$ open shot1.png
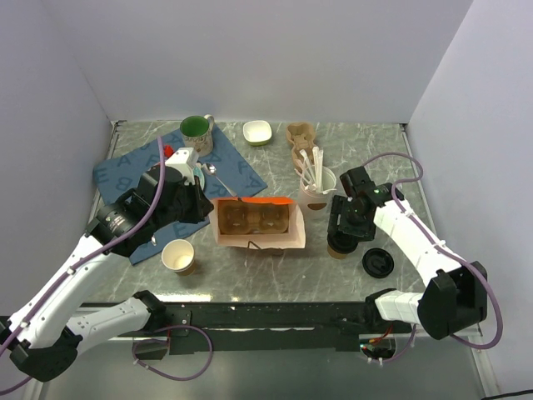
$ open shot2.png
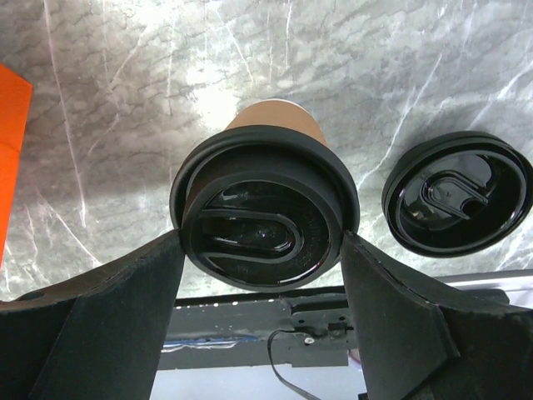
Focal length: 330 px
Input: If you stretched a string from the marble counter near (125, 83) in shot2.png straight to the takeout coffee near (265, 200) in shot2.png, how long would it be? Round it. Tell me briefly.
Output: ~14 cm
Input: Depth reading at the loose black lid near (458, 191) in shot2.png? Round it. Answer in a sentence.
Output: That's 22 cm.
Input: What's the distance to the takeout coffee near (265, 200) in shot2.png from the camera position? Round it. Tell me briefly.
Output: Looks like 14 cm.
